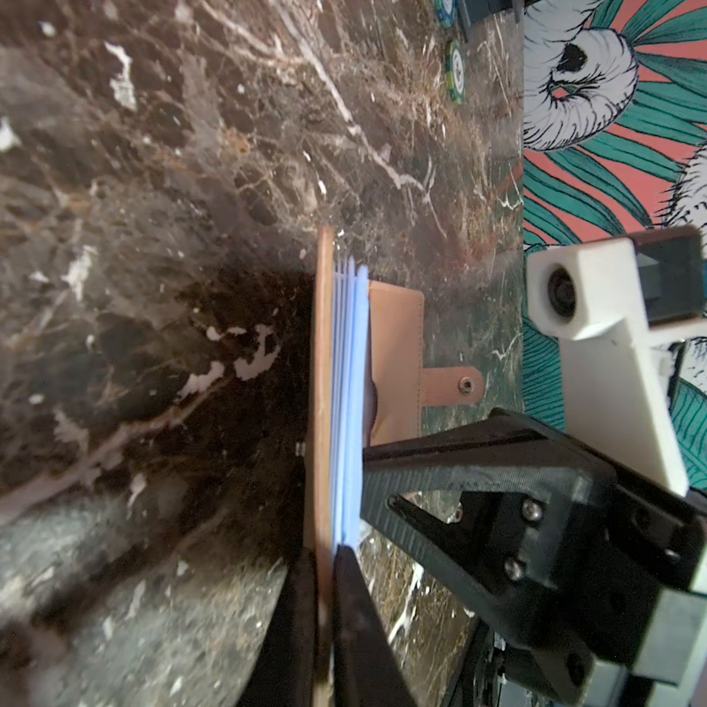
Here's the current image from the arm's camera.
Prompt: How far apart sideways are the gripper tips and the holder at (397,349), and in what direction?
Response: Right 4.0cm.

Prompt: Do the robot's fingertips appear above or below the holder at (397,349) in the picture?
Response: Below.

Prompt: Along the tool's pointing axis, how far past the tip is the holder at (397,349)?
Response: 11.1cm.

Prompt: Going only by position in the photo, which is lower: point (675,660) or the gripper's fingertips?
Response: Point (675,660).

